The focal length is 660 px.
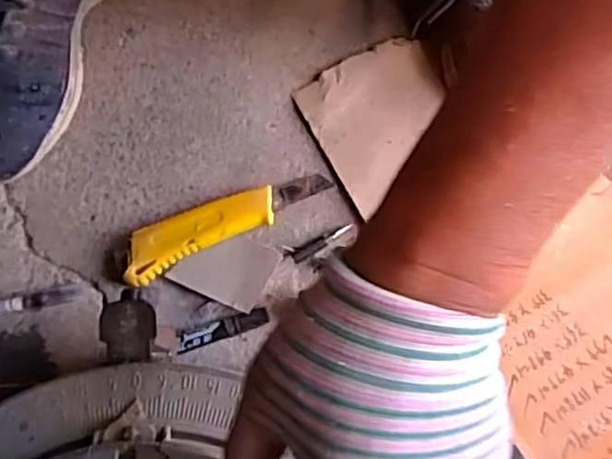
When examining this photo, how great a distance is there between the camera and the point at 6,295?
525mm

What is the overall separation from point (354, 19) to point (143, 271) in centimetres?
28.6

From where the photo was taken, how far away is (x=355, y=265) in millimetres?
257

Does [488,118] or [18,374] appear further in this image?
[18,374]

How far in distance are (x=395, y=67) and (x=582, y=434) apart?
0.321 m

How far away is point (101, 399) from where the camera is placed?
411 mm

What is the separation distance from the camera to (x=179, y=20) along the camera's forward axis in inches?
23.44

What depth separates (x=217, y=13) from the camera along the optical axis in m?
0.596

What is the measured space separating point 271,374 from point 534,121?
0.461 feet

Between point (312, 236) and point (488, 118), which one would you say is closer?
point (488, 118)

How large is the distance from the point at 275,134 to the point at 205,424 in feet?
0.821

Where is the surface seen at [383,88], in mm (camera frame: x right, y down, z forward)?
(65, -118, 551)

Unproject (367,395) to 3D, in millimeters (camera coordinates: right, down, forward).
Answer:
(23, 62, 246)

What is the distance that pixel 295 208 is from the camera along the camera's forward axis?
1.753 feet

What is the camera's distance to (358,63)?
56.1cm

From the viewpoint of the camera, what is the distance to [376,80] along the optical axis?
55.2 cm

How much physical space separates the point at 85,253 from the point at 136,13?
22.3cm

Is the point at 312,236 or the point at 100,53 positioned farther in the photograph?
the point at 100,53

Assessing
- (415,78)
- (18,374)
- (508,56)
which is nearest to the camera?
(508,56)

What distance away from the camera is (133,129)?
0.566 meters

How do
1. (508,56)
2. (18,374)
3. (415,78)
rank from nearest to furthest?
(508,56) < (18,374) < (415,78)

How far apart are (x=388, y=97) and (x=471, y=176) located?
0.329m

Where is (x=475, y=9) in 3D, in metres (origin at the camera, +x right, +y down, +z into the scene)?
(0.129, -0.167, 0.498)
